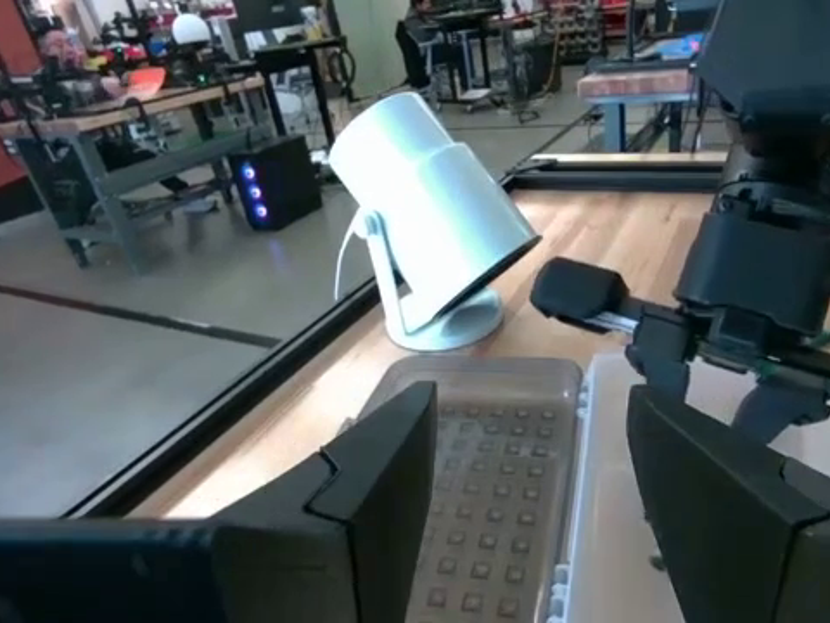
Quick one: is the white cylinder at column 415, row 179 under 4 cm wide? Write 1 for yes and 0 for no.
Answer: 0
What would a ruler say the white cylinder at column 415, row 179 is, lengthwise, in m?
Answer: About 0.15 m
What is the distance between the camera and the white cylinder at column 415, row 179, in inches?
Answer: About 16 in
